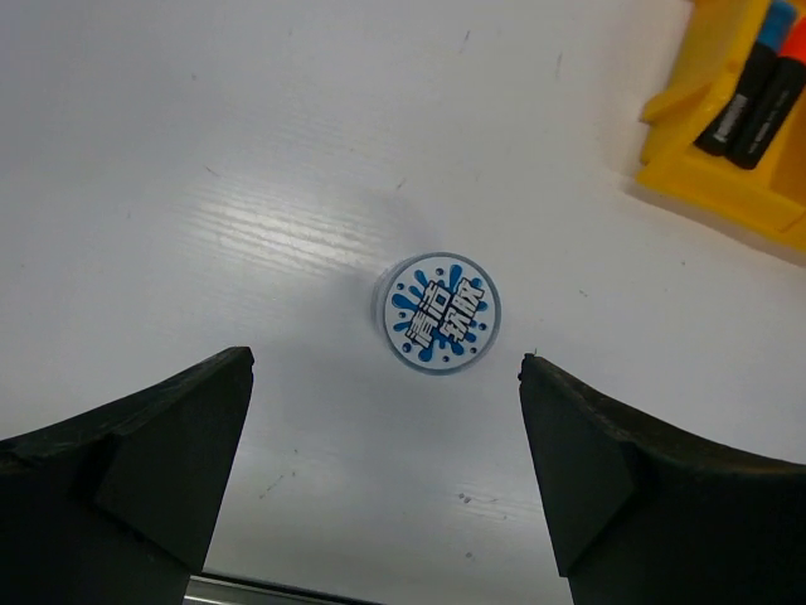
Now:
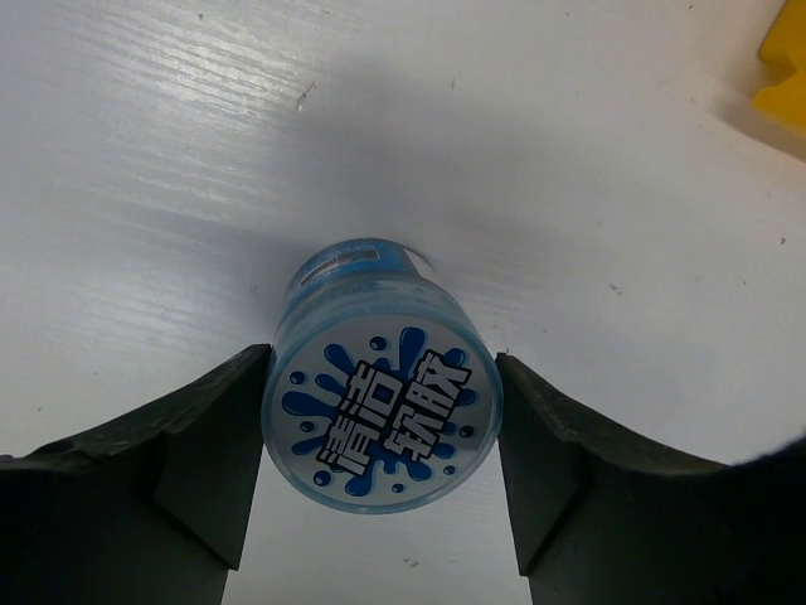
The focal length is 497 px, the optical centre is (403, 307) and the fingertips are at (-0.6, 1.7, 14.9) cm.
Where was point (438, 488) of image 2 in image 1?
[467, 362]
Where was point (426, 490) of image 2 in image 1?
[460, 363]
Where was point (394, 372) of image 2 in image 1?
[446, 288]
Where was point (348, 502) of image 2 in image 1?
[418, 365]
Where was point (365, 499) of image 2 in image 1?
[428, 364]
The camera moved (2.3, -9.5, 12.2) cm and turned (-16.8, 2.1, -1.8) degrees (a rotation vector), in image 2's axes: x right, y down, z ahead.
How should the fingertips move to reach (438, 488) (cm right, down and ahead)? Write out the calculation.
Match in image 1: (467, 362)
Lens distortion: small
Without the rotation = (467, 362) rotated by (16.8, -2.1, 1.8) degrees = (450, 217)
Shift in y = 217 - 488 = -271 px
Pixels from centre = 217 - 307 = -90 px
Depth = (focal length · move down - pixels from centre · move ahead) / shift = (497 · (-9.5) - (-90) · 12.2) / (-271) = (-4721.5 - (-1098)) / (-271) = -3623.5 / (-271) = 13.4 cm
Right of the camera = (x - centre x) · depth / focal length = (438 - 403) · 13.4 / 497 = 0.9 cm
Down from the camera = (y - centre y) · depth / focal length = (488 - 307) · 13.4 / 497 = 4.9 cm
From the fingertips = (right, down, depth) - fingertips = (0.9, 4.9, 13.4) - (-0.6, 1.7, 14.9) = (1.5, 3.2, -1.5) cm
Between the fingers? maybe
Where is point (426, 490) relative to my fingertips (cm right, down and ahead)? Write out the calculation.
Match in image 1: (460, 363)
Lens distortion: small
Without the rotation = (460, 363) rotated by (16.8, -2.1, 1.8) degrees = (442, 218)
Shift in y = 218 - 490 = -272 px
Pixels from centre = 218 - 307 = -89 px
Depth = (focal length · move down - pixels from centre · move ahead) / shift = (497 · (-9.5) - (-89) · 12.2) / (-272) = (-4721.5 - (-1085.8)) / (-272) = -3635.7 / (-272) = 13.4 cm
Right of the camera = (x - centre x) · depth / focal length = (426 - 403) · 13.4 / 497 = 0.6 cm
Down from the camera = (y - centre y) · depth / focal length = (490 - 307) · 13.4 / 497 = 4.9 cm
From the fingertips = (right, down, depth) - fingertips = (0.6, 4.9, 13.4) - (-0.6, 1.7, 14.9) = (1.2, 3.2, -1.5) cm
Between the fingers? maybe
